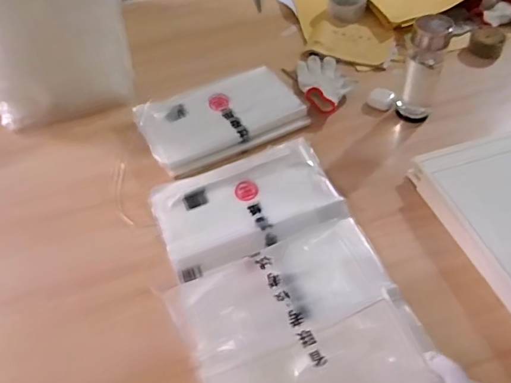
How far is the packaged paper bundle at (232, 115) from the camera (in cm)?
90.5
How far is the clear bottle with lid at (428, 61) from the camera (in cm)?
82.9
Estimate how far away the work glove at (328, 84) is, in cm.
95.4
